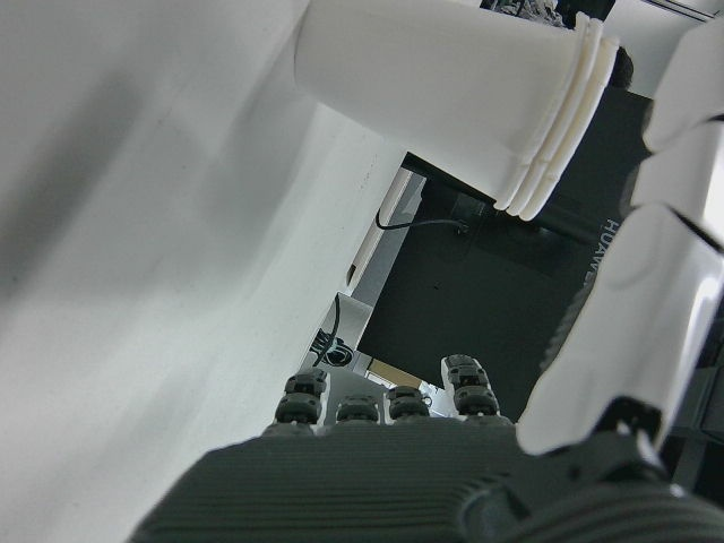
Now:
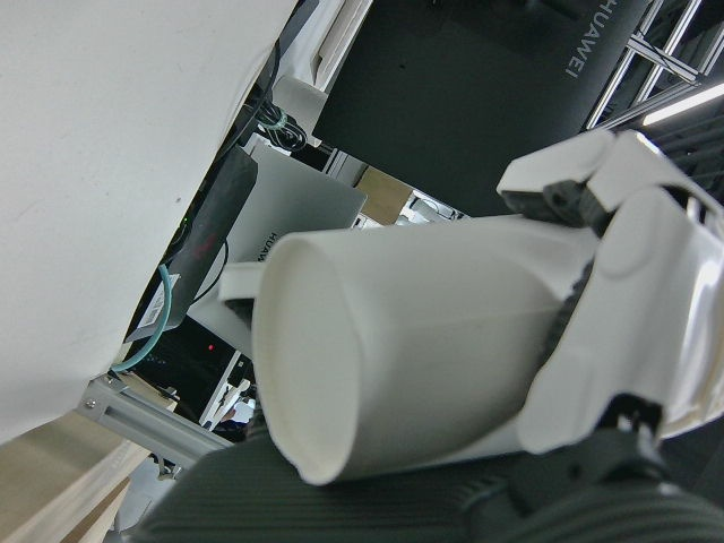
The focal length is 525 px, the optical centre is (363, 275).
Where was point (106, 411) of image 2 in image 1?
out of view
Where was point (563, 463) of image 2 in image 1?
on the gripper
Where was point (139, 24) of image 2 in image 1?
[255, 341]
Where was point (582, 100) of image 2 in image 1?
hidden
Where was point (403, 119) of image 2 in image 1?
[440, 333]
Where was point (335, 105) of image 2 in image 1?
[377, 324]
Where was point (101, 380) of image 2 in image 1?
out of view
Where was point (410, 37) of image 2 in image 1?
[440, 263]
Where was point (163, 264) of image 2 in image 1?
hidden
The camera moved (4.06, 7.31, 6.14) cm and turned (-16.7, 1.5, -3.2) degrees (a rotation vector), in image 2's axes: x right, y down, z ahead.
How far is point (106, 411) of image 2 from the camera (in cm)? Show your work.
Same point in image 1: out of view, so can't triangulate
Estimated depth ≈ 49.4 cm
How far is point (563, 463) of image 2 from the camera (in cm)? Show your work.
Same point in image 1: it moves with the camera, so can't triangulate
Estimated depth ≈ 8.6 cm
